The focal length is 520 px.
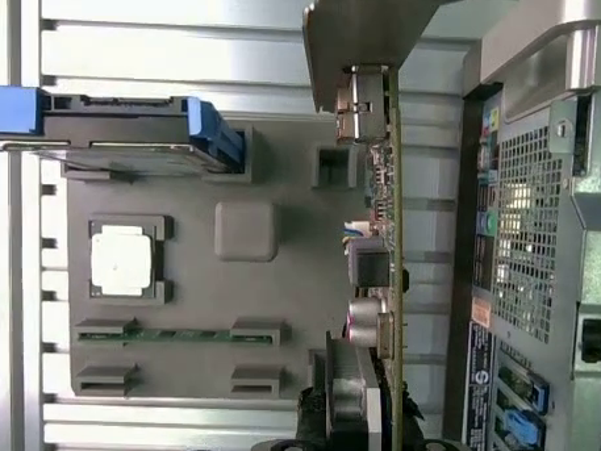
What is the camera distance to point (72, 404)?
40.2 cm

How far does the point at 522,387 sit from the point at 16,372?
0.365 meters

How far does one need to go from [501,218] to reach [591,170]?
3.69 inches

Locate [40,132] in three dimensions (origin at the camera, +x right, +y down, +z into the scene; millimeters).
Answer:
(-115, -41, 238)

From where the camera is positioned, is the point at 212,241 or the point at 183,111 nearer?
the point at 183,111

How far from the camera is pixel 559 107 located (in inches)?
9.14

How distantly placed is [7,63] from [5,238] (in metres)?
0.129

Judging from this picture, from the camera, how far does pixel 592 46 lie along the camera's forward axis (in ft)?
0.726

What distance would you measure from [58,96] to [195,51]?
17.2 cm

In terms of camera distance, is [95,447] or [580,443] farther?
[95,447]

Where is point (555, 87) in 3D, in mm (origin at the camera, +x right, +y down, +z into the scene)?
(124, -67, 247)

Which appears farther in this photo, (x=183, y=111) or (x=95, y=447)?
(x=95, y=447)

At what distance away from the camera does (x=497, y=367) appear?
362mm

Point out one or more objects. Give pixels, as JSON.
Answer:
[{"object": "gpu", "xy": [385, 249]}]

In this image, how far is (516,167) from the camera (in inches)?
11.88

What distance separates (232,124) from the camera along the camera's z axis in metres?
0.368

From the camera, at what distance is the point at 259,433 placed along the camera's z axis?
15.58 inches

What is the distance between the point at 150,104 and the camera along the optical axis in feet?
0.782
